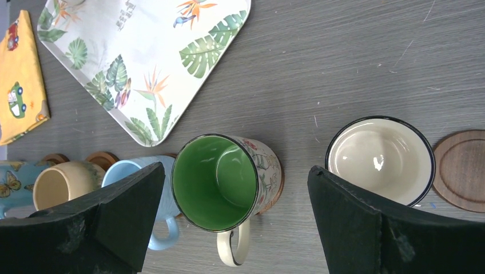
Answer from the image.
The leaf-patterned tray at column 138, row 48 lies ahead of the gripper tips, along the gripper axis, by 0.337 m.
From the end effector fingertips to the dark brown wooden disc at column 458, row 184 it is 0.276 m.
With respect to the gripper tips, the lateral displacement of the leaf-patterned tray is 0.180 m left.
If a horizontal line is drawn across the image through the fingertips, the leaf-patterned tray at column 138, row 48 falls above it.
